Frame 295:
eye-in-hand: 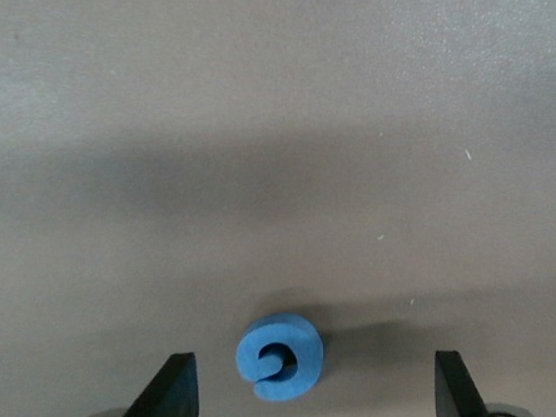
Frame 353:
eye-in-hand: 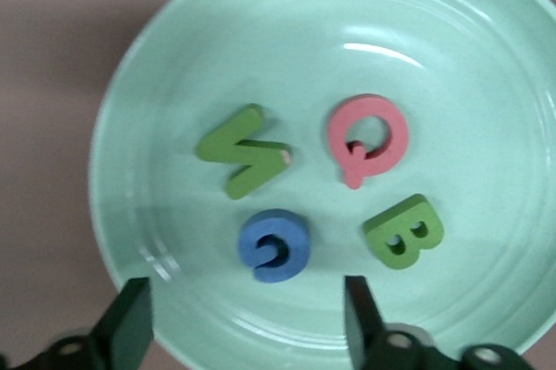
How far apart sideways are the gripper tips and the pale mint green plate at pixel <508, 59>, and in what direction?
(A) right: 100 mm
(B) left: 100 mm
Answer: A
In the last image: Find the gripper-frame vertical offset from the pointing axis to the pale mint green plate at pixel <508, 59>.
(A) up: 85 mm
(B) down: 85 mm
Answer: A
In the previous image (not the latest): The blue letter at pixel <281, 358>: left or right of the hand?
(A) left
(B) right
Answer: A
